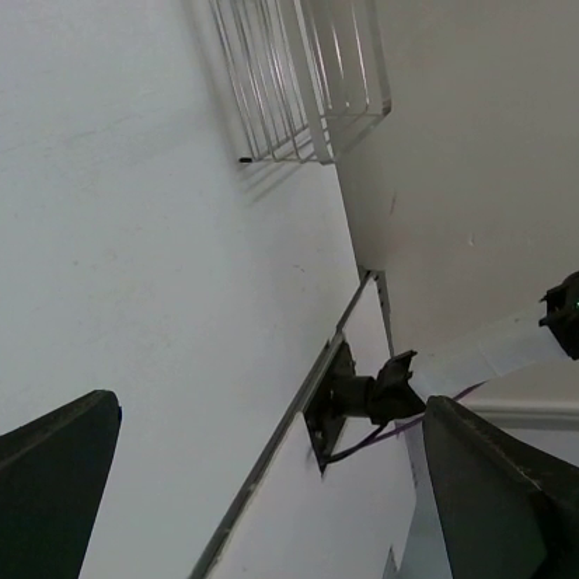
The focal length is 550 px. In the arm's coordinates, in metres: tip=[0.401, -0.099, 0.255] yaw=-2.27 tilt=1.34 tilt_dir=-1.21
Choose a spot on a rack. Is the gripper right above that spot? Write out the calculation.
Rack: at (299, 86)
Where the gripper would land: left of the image
Offset right in the image ≈ 0.303 m
Offset up in the image ≈ 0.300 m
Image right, in the arm's axes = (cos(yaw), sin(yaw)) = (cos(-2.27), sin(-2.27)) = (-0.644, -0.765)
Image up, in the arm's axes = (-sin(yaw), cos(yaw)) = (0.765, -0.644)
Move = offset right × image right + offset up × image up = 0.303 × (-0.644, -0.765) + 0.300 × (0.765, -0.644) = (0.034, -0.425) m
New position = tip + move = (0.401, -0.099) + (0.034, -0.425) = (0.435, -0.524) m
Length of the move = √(0.034² + (-0.425)²) = 0.426 m
Lined up (within 0.02 m)? 0.426 ≥ 0.02, so no
